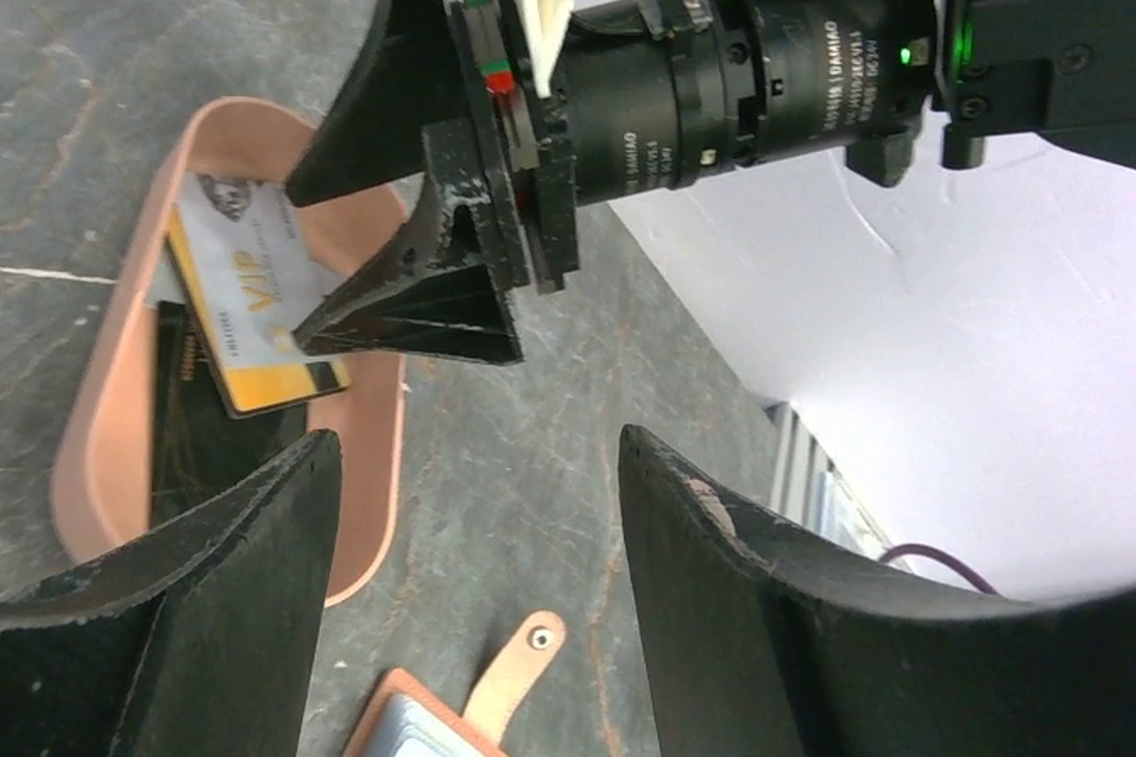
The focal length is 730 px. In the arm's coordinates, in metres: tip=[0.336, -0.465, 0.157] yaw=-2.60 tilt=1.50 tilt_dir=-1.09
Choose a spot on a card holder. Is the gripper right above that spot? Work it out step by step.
Card holder: pixel (244, 139)
Going straight down, the gripper lands at: (197, 595)
Offset right in the image ≈ -0.031 m (measured parallel to the ground, though from here the point appears right of the landing spot)
Offset up in the image ≈ 0.172 m
Image right, in the arm's axes = (cos(yaw), sin(yaw)) = (cos(-2.60), sin(-2.60)) = (-0.857, -0.516)
Image up, in the arm's axes = (-sin(yaw), cos(yaw)) = (0.516, -0.857)
Move = offset right * image right + offset up * image up = -0.031 * (-0.857, -0.516) + 0.172 * (0.516, -0.857) = (0.115, -0.131) m
Goal = tip + move = (0.336, -0.465) + (0.115, -0.131) = (0.451, -0.596) m
Distance to move = sqrt(0.115^2 + (-0.131)^2) = 0.174 m
Lined up (within 0.02 m)? 0.174 >= 0.02, so no
